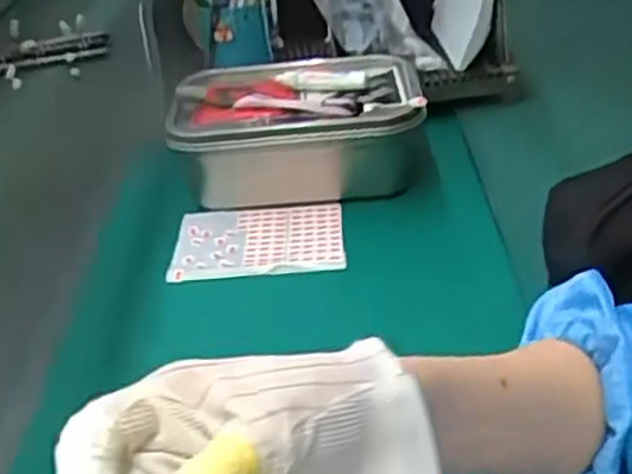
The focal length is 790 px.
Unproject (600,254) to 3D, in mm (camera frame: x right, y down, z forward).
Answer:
(206, 13, 579)

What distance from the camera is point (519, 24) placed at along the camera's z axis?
94.8 centimetres

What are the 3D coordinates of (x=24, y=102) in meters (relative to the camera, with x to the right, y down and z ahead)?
(-0.410, -0.189, 1.110)

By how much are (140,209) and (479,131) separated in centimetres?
39.4

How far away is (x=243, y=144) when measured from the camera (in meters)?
0.739

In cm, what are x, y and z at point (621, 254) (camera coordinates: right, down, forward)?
(22.2, 1.3, 57.9)

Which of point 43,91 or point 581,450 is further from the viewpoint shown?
point 43,91

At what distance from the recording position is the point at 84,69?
115.9 cm

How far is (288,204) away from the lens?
78.1cm

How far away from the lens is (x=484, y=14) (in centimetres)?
94.0

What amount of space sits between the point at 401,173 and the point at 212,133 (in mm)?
192

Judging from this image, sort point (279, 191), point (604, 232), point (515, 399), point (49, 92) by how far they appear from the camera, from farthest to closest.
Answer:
point (49, 92), point (279, 191), point (604, 232), point (515, 399)

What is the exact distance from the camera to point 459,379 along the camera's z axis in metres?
0.331

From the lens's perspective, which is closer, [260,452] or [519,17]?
[260,452]

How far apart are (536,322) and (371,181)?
337 millimetres

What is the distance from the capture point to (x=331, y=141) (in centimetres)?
73.2

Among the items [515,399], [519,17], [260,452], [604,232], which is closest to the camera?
[260,452]

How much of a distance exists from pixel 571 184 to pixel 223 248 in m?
0.306

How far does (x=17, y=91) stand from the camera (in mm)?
1108

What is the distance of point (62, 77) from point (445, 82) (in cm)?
56.3

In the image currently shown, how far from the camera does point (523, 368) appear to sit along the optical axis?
375 mm

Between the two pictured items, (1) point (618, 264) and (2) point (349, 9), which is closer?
(1) point (618, 264)

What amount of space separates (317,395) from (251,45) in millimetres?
751
